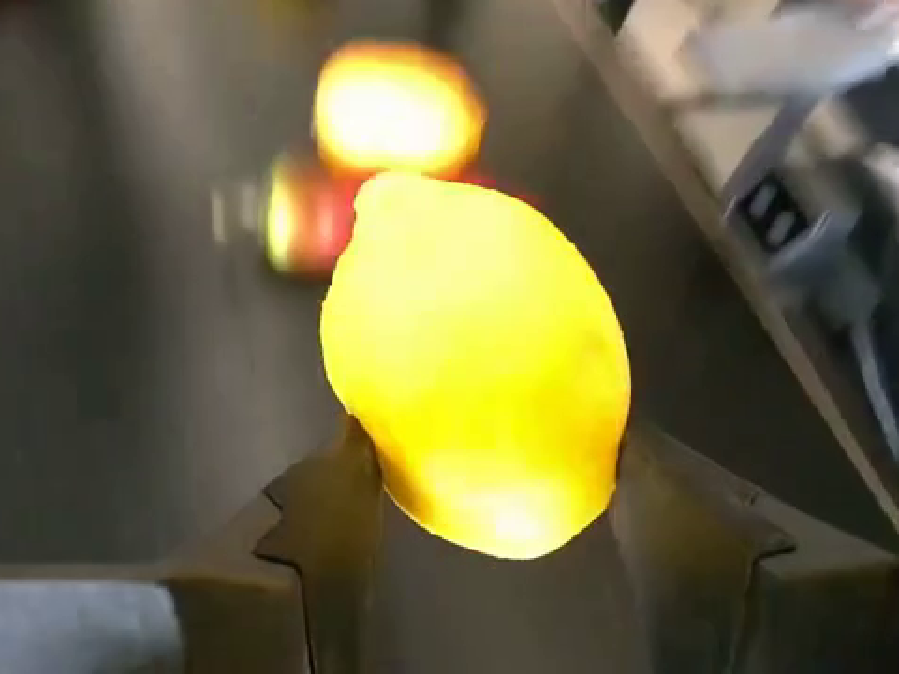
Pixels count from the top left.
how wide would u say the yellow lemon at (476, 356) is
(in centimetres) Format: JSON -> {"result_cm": 5.4}
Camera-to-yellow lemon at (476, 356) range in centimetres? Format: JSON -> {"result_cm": 9.7}
